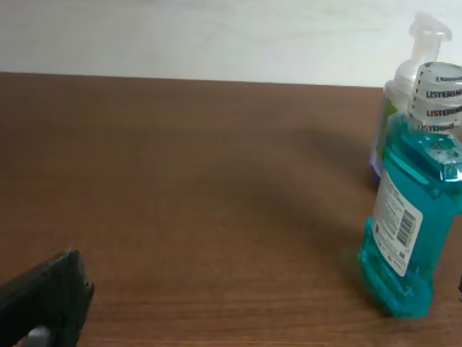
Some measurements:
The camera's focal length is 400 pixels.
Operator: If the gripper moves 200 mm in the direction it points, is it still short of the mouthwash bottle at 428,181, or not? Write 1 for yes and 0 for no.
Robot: 0
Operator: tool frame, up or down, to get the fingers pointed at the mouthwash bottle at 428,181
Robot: down
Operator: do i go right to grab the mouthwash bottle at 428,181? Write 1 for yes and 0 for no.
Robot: 1
